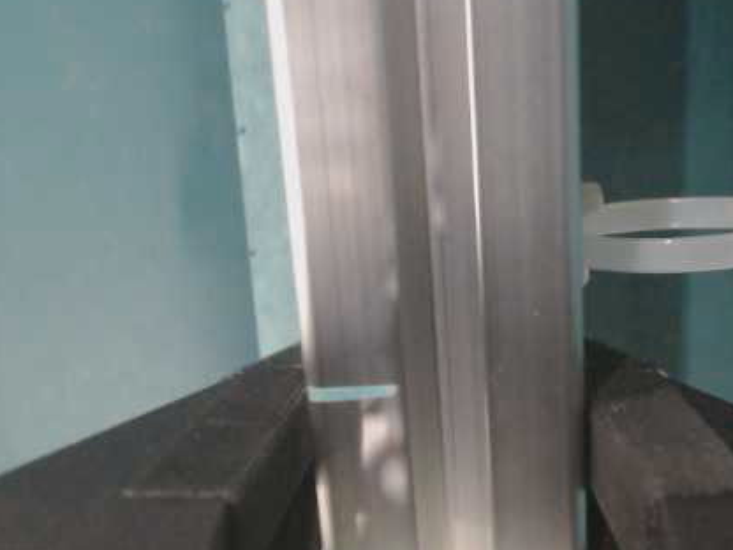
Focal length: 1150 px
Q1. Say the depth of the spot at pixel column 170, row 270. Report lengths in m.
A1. Roughly 0.188 m.

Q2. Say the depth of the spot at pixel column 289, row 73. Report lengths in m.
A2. Roughly 0.109 m.

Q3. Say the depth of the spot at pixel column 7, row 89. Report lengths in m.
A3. Roughly 0.179 m.

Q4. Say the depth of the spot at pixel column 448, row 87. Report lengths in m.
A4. Roughly 0.108 m.

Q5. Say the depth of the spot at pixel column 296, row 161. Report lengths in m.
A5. Roughly 0.111 m.

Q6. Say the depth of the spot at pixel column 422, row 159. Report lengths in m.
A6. Roughly 0.110 m.

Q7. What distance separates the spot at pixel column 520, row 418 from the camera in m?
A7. Roughly 0.115 m.

